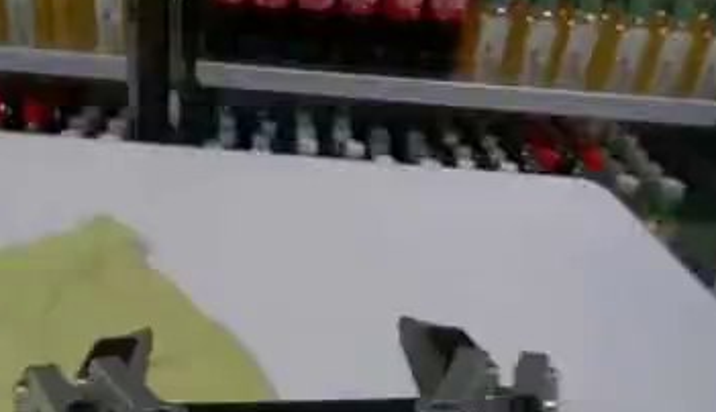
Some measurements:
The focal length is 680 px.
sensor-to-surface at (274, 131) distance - 1256 mm.
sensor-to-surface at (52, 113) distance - 1142 mm.
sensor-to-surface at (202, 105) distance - 1105 mm.
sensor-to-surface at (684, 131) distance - 1314 mm.
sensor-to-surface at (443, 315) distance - 450 mm.
